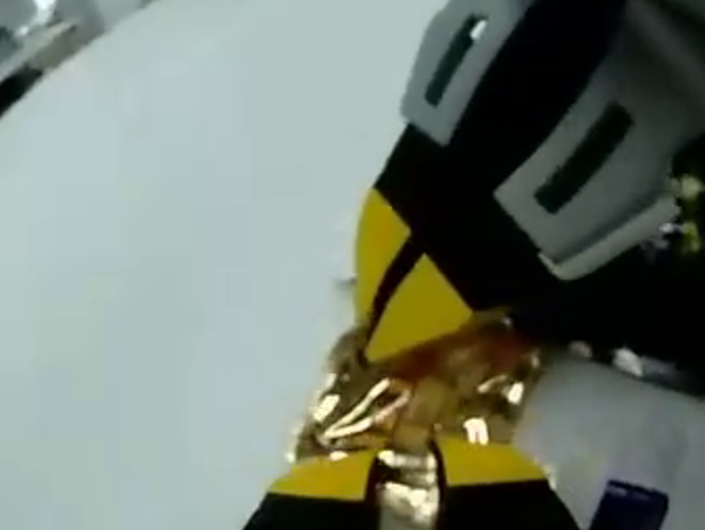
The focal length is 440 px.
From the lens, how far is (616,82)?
7.0cm

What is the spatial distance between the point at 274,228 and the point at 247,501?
0.398 feet

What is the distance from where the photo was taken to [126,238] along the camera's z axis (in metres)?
0.235

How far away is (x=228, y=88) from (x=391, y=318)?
28.1cm

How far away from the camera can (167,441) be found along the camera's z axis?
148 mm

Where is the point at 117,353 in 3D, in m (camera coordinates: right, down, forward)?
(-0.109, 0.042, 0.182)

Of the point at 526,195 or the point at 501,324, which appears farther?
the point at 501,324

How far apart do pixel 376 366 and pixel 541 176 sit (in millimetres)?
82

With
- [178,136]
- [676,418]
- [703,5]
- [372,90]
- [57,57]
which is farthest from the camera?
[57,57]

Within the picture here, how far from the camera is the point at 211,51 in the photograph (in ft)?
1.347

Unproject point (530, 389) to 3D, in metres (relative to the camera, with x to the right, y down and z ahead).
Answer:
(0.054, 0.039, 0.126)

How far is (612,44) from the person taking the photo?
0.069 metres

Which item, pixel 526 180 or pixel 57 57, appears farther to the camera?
pixel 57 57

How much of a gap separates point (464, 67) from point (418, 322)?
0.217 ft

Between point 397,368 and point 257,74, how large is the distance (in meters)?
0.284

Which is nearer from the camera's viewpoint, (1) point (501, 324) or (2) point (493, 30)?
(2) point (493, 30)

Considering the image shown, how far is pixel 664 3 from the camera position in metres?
0.055

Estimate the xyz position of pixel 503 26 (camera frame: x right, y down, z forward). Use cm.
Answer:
(3.5, -5.6, 9.0)

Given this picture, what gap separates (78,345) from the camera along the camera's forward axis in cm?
19.3

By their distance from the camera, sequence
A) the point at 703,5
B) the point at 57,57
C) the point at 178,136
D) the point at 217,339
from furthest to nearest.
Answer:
the point at 57,57 → the point at 178,136 → the point at 217,339 → the point at 703,5

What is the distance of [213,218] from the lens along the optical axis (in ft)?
0.730

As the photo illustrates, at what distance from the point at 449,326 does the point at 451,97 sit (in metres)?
0.057

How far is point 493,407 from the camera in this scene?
125mm
